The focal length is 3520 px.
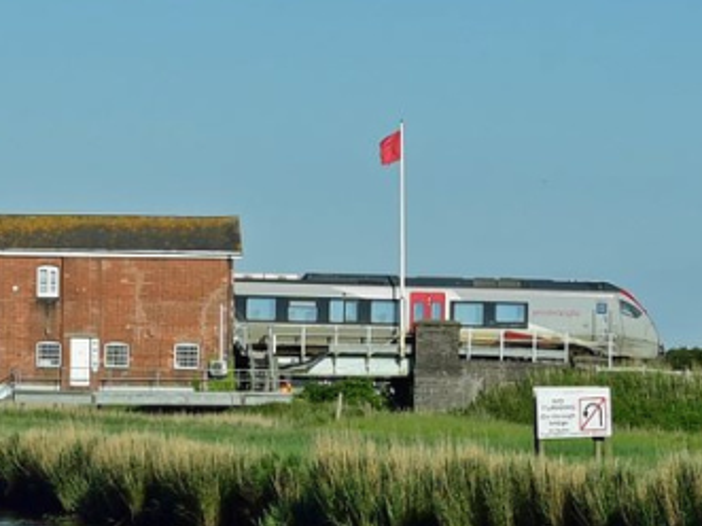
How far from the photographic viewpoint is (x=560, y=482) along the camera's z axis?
148 ft

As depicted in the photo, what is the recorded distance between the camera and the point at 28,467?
6524 centimetres

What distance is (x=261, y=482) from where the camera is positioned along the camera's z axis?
172 feet

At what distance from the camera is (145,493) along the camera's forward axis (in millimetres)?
57275

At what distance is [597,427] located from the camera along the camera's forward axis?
4903 cm

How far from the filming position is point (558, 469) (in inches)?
1786

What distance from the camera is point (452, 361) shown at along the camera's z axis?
80394mm

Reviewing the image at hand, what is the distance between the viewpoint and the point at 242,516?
53.4m

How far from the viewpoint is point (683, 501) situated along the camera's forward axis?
4259 centimetres
